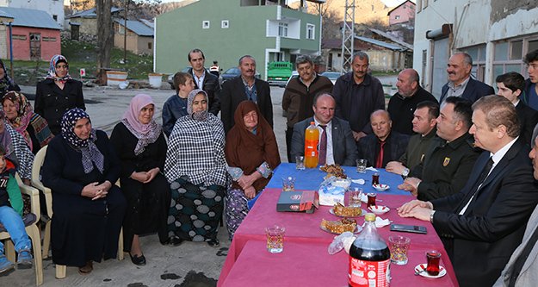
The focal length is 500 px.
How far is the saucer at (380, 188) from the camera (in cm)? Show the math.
Opposite edges: (372, 187), (389, 187)
Physical size ≈ 13.1 cm
Size in the image = 389 - 372 = 17 px
Depth = focal length · physical size / size in the image = 500 · 13.1 / 17 = 385.3 cm
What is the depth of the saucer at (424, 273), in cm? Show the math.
Opposite edges: (414, 269), (446, 273)
Physical size ≈ 15.0 cm
Size in the image = √((446 - 414)² + (273 - 269)²) = 32 px
Depth = focal length · physical size / size in the image = 500 · 15.0 / 32 = 234.4 cm
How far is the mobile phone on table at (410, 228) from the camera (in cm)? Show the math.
Opposite edges: (389, 227), (427, 230)
Physical size ≈ 21.4 cm
Size in the image = √((427 - 389)² + (230 - 227)²) = 38 px
Depth = focal length · physical size / size in the image = 500 · 21.4 / 38 = 281.6 cm
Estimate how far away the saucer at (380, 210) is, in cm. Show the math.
Opposite edges: (368, 209), (390, 209)
Physical size ≈ 13.8 cm
Size in the image = 390 - 368 = 22 px
Depth = focal length · physical size / size in the image = 500 · 13.8 / 22 = 313.6 cm
